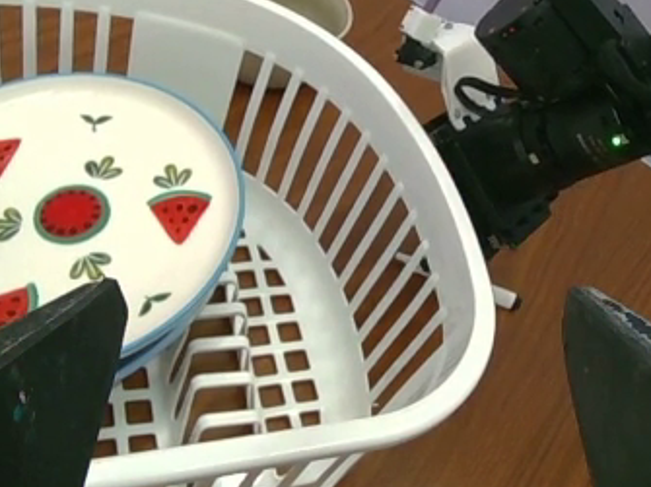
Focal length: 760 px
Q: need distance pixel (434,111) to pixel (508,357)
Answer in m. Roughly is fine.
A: 0.27 meters
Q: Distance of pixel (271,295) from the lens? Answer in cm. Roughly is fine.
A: 53 centimeters
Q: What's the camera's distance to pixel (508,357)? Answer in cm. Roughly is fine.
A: 56 centimeters
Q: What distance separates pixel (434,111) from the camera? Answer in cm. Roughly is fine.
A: 72 centimeters
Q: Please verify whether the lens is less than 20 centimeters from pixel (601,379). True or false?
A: True
